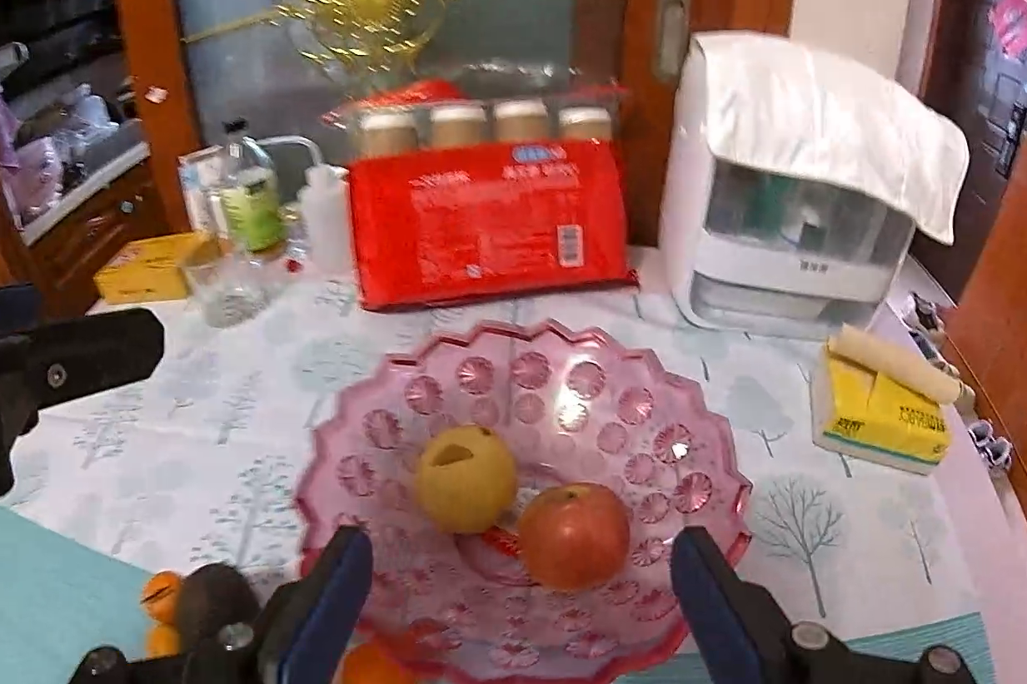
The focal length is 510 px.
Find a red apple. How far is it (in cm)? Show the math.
Pixel: (571, 529)
Edge pixels: (518, 537), (629, 537)
Span in pixels = 629 − 518 = 111 px
Actual span ≈ 6.5 cm
Depth = focal length × actual span / span in pixels = 510 × 6.5 / 111 = 29.9 cm
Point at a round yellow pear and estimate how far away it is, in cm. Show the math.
Pixel: (466, 469)
Edge pixels: (428, 516), (503, 442)
Span in pixels = √((503 − 428)² + (516 − 442)²) = 105 px
Actual span ≈ 6.7 cm
Depth = focal length × actual span / span in pixels = 510 × 6.7 / 105 = 32.5 cm
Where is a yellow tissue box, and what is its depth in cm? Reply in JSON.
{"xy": [868, 416], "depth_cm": 35.7}
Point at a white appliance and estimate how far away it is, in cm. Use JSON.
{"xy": [808, 169], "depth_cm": 33.8}
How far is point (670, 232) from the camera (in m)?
0.515
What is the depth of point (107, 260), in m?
1.172
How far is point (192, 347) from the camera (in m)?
0.485
